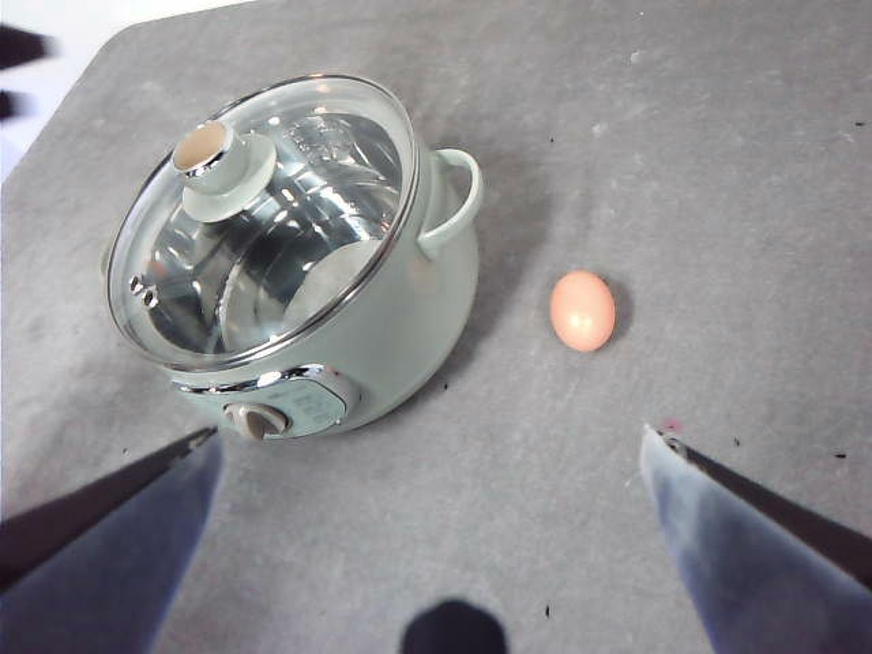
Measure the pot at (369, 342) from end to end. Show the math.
Real size ≈ 22.8 cm
Edge pixels: (191, 400), (412, 124)
Apparent size = √((412 − 191)² + (400 − 124)²) = 354 px
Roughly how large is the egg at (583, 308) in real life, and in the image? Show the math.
Real size ≈ 5.6 cm
Edge pixels: (583, 270), (583, 352)
Apparent size = 352 − 270 = 82 px
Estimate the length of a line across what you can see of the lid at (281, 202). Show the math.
Real size ≈ 23.5 cm
Edge pixels: (139, 345), (390, 93)
Apparent size = √((390 − 139)² + (345 − 93)²) = 356 px
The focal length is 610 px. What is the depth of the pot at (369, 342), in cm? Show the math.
Distance from the camera = focal length × real size / apparent size = 610 × 22.8 / 354 = 39.3 cm
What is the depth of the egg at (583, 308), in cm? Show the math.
Distance from the camera = focal length × real size / apparent size = 610 × 5.6 / 82 = 41.7 cm
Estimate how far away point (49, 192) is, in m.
0.80
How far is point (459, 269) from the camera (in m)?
0.42
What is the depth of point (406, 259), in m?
0.37
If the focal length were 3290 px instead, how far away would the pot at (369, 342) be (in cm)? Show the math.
Distance from the camera = focal length × real size / apparent size = 3290 × 22.8 / 354 = 211.9 cm
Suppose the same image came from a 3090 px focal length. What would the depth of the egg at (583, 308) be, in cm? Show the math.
Distance from the camera = focal length × real size / apparent size = 3090 × 5.6 / 82 = 211.0 cm
